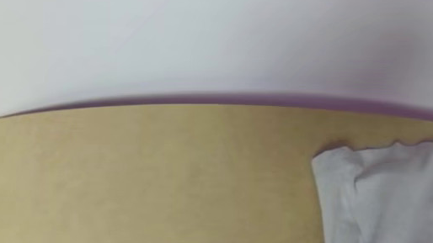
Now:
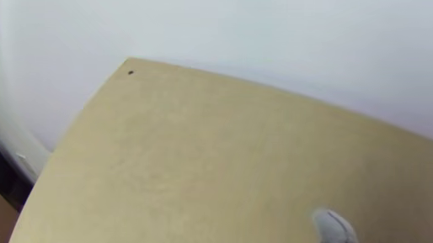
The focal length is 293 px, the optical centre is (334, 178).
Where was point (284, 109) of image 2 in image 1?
[102, 134]
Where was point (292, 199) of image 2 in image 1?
out of view
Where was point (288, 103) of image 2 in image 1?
[106, 124]
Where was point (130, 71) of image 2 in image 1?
out of view
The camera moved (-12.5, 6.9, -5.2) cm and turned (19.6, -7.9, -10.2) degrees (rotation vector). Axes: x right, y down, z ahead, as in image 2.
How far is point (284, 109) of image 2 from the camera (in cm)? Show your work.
Same point in image 1: (102, 134)
Lens distortion: too large to triangulate
Depth by eye ≈ 28.5 cm
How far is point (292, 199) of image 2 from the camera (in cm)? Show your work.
Same point in image 1: out of view, so can't triangulate
Depth by eye ≈ 23.3 cm
